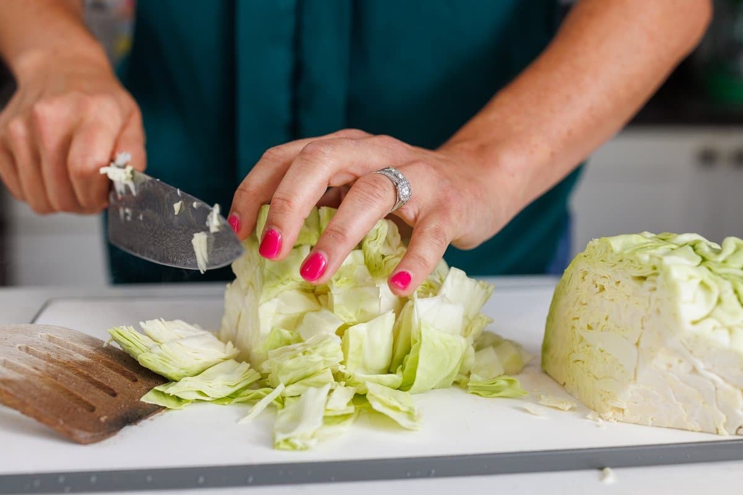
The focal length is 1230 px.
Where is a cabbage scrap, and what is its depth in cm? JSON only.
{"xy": [172, 348], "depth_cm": 75.5}
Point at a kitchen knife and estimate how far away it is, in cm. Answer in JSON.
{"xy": [165, 222], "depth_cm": 79.2}
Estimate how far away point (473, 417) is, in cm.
72.8
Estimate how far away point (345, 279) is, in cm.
76.4
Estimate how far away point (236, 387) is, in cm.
74.2
